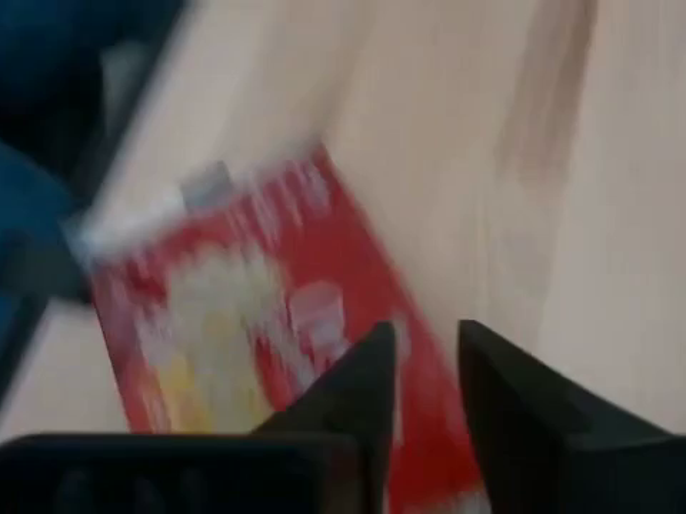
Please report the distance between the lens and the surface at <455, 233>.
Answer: Maybe 16.5 cm.
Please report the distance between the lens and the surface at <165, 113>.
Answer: Maybe 21.5 cm.
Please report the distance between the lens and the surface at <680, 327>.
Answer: Maybe 13.8 cm.
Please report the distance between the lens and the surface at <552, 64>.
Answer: Maybe 17.9 cm.
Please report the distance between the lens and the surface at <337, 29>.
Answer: Maybe 20.9 cm.
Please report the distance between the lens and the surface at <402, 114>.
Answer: Maybe 18.6 cm.
